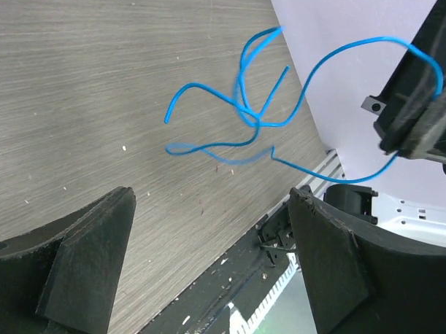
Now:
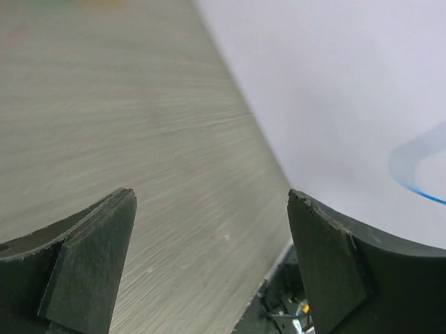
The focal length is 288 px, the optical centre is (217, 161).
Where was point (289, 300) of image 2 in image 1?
[287, 235]
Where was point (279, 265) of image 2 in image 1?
[283, 203]
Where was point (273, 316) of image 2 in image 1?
[266, 246]
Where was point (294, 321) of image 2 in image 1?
[289, 254]
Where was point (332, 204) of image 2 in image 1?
[356, 150]
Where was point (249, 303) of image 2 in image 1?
[245, 233]
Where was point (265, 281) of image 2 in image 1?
[266, 215]
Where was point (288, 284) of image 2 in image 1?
[288, 221]
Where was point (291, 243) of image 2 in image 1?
[302, 183]
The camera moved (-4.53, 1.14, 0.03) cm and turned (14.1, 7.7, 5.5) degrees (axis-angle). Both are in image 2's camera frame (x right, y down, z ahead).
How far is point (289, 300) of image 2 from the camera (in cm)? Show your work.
In image 1: (287, 235)
Lens distortion: small
Corrected for the turn = (287, 235) rotated by (-14.1, -7.7, -5.5) degrees = (262, 308)
Disparity in x = 262 - 289 = -27 px
Pixels from centre = 262 - 217 = 45 px
Depth = (focal length * move right - pixels from centre * move ahead) / disparity = (288 * (-4.53) - 45 * 0.03) / (-27) = (-1304.64 - 1.35) / (-27) = -1305.99 / (-27) = 48.4 cm
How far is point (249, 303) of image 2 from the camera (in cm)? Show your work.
In image 1: (245, 233)
Lens distortion: small
Corrected for the turn = (245, 233) rotated by (-14.1, -7.7, -5.5) degrees = (218, 313)
Disparity in x = 218 - 249 = -31 px
Pixels from centre = 218 - 217 = 1 px
Depth = (focal length * move right - pixels from centre * move ahead) / disparity = (288 * (-4.53) - 1 * 0.03) / (-31) = (-1304.64 - 0.03) / (-31) = -1304.67 / (-31) = 42.1 cm
